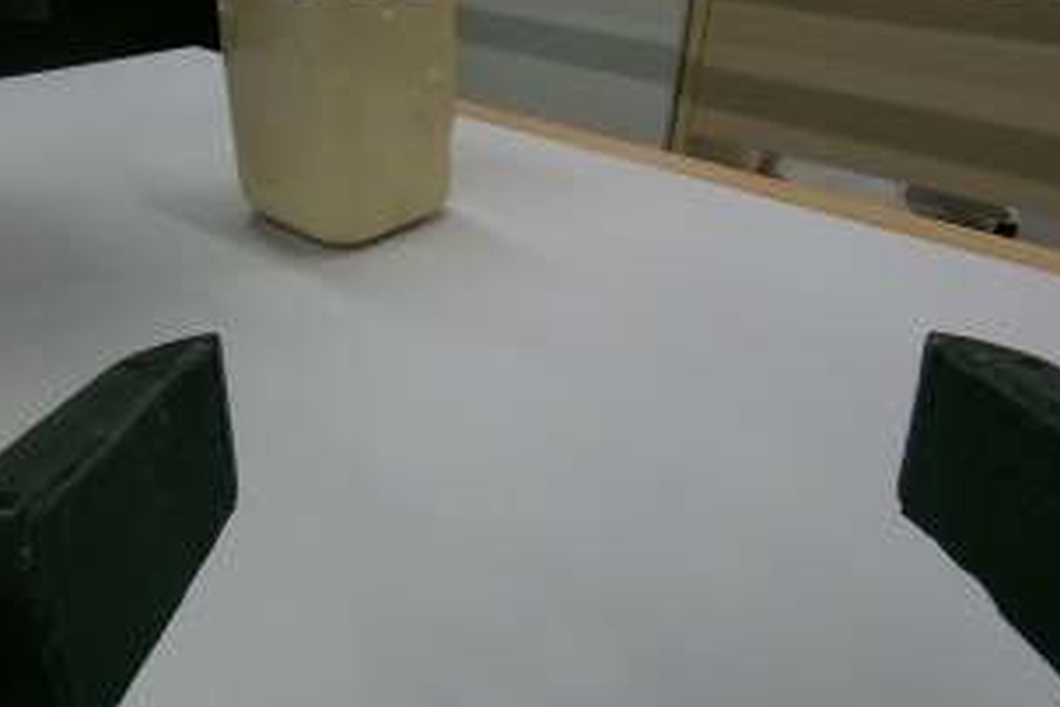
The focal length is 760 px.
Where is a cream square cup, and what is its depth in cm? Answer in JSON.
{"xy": [337, 43], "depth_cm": 28.9}
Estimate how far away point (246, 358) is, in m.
0.262
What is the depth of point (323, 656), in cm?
16.5
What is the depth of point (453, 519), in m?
0.202
